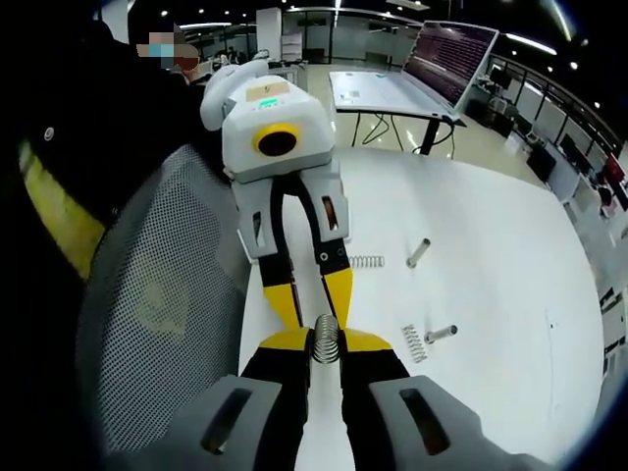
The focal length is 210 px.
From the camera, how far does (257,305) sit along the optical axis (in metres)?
0.255

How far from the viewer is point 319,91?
2906 millimetres

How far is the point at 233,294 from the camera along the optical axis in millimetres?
273

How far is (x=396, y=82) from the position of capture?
424 millimetres

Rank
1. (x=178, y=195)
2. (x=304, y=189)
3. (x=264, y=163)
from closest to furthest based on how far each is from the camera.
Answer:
(x=264, y=163), (x=304, y=189), (x=178, y=195)

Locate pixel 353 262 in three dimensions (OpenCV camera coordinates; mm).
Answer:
(45, 32, 291)

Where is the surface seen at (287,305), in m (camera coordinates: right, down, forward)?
(-0.024, 0.047, 0.142)

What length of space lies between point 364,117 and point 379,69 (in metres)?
3.056

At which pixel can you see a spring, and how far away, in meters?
[326,339], 0.114 meters

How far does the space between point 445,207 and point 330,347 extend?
375 mm

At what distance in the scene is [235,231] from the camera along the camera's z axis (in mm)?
301

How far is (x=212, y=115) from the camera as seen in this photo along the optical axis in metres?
0.102

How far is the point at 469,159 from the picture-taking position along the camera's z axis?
199.0cm

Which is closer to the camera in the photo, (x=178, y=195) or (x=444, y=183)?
(x=178, y=195)

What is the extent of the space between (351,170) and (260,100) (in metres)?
0.346

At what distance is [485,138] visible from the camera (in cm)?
257.3

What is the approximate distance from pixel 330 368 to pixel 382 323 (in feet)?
0.283

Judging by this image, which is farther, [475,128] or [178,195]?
[475,128]
